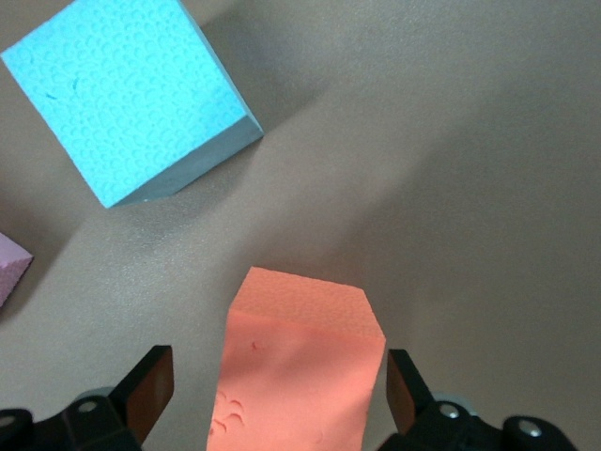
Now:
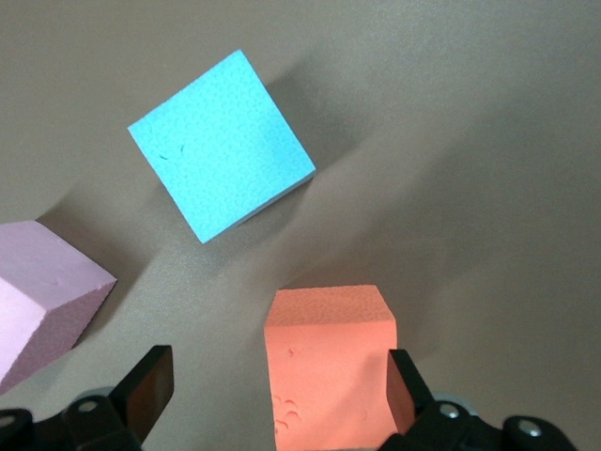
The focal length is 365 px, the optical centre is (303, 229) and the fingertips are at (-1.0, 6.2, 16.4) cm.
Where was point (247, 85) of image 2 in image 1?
[156, 2]
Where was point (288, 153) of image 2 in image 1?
[211, 93]
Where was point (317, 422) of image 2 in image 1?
[262, 432]
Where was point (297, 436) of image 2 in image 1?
[234, 443]
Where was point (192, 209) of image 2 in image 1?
[92, 165]
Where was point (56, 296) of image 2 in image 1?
out of view
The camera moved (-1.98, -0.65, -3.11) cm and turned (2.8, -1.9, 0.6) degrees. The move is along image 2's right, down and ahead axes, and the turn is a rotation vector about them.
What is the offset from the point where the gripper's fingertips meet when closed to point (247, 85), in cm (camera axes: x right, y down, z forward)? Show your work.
Same point in image 1: (156, 2)
Lens distortion: small
With the camera's turn undone = (156, 2) rotated by (-2.8, 1.9, -0.6) degrees = (172, 30)
Shift in x = 172 - 247 = -75 px
Pixels from centre = 172 - 303 = -131 px
Depth = (focal length * move right - pixels from centre * move ahead) / shift = (365 * (-1.98) - (-131) * (-3.11)) / (-75) = (-722.7 - 407.41) / (-75) = -1130.11 / (-75) = 15.1 cm
Right of the camera = (x - centre x) * depth / focal length = (247 - 303) * 15.1 / 365 = -2.3 cm
Down from the camera = (y - centre y) * depth / focal length = (85 - 229) * 15.1 / 365 = -6.0 cm
Offset = (right, down, depth) - fingertips = (-2.3, -6.0, 15.1) - (-1.0, 6.2, 16.4) = (-1.3, -12.2, -1.3) cm
Would the fingertips close on that exact spot? no
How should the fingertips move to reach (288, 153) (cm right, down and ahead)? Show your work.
Same point in image 1: (211, 93)
Lens distortion: small
With the camera's turn undone = (211, 93) rotated by (-2.8, 1.9, -0.6) degrees = (224, 115)
Shift in x = 224 - 288 = -64 px
Pixels from centre = 224 - 303 = -79 px
Depth = (focal length * move right - pixels from centre * move ahead) / shift = (365 * (-1.98) - (-79) * (-3.11)) / (-64) = (-722.7 - 245.69) / (-64) = -968.39 / (-64) = 15.1 cm
Right of the camera = (x - centre x) * depth / focal length = (288 - 303) * 15.1 / 365 = -0.6 cm
Down from the camera = (y - centre y) * depth / focal length = (153 - 229) * 15.1 / 365 = -3.1 cm
Offset = (right, down, depth) - fingertips = (-0.6, -3.1, 15.1) - (-1.0, 6.2, 16.4) = (0.4, -9.3, -1.3) cm
Would the fingertips close on that exact spot? no
